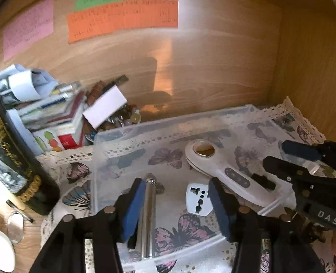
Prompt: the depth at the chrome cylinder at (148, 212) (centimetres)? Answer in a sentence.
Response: Seen from the camera, the chrome cylinder at (148, 212) lies at a depth of 15.8 centimetres.

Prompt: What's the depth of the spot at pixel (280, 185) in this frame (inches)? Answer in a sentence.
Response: The spot at pixel (280, 185) lies at roughly 6.9 inches from the camera.

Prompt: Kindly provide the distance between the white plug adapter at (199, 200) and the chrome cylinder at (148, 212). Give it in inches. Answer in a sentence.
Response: distance from the white plug adapter at (199, 200) to the chrome cylinder at (148, 212) is roughly 2.5 inches

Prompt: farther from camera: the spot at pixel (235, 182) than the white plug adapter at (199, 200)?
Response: yes

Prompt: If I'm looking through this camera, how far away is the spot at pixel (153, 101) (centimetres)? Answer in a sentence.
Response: The distance between the lens and the spot at pixel (153, 101) is 31.1 centimetres.

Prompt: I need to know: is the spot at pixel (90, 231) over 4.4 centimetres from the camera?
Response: yes

